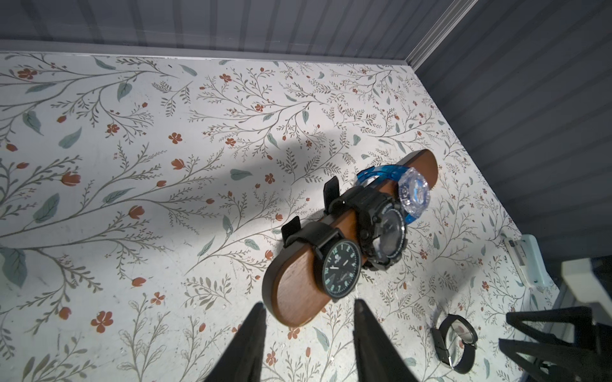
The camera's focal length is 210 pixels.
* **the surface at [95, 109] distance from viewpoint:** 275 mm
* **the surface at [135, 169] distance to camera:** 267 mm
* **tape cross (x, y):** Not in view
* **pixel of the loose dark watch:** [455, 340]
